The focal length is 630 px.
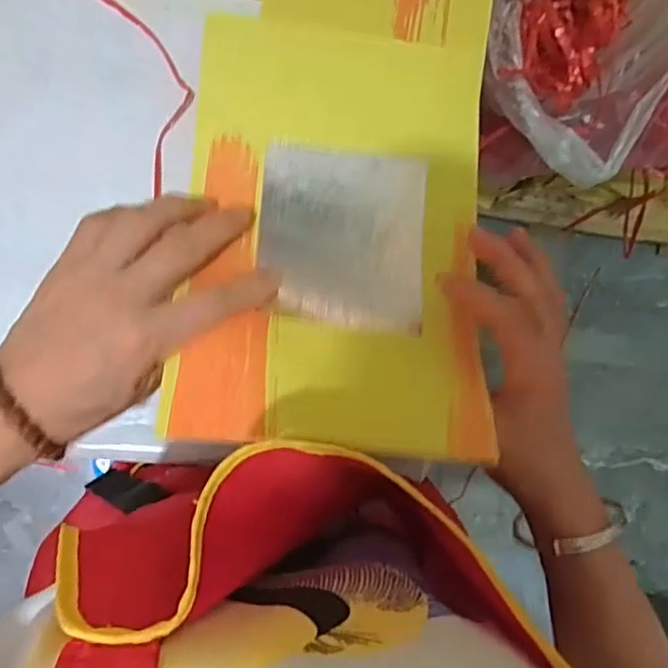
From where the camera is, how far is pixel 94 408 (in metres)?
0.282

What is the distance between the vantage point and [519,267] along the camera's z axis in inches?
12.53

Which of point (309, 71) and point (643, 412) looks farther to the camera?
point (643, 412)

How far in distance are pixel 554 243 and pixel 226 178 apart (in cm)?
117.7

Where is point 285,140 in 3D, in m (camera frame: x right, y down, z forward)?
(-0.027, -0.106, 0.348)

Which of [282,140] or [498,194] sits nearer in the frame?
[282,140]

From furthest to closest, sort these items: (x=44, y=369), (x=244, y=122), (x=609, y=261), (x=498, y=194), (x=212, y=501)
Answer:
(x=609, y=261) > (x=498, y=194) > (x=244, y=122) > (x=44, y=369) > (x=212, y=501)

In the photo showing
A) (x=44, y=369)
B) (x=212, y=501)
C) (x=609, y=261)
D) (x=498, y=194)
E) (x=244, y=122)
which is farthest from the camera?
(x=609, y=261)

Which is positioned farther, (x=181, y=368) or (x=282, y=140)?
(x=282, y=140)

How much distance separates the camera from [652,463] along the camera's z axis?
57.02 inches

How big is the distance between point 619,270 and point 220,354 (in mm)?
1339

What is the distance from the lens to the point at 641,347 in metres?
1.454

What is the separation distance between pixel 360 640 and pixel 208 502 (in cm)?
6.2

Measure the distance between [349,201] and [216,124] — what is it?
82 millimetres

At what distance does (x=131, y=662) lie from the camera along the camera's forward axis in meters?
0.162

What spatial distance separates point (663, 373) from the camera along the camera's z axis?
1.460 m

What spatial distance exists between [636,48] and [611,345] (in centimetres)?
105.2

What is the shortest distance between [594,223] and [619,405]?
0.424 m

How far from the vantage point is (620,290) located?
4.714 ft

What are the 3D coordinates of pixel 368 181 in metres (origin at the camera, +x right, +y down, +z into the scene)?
(0.019, -0.084, 0.352)

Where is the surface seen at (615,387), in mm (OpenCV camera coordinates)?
(648, 122, 1460)

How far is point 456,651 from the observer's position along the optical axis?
0.177 m

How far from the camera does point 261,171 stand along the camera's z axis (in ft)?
1.125
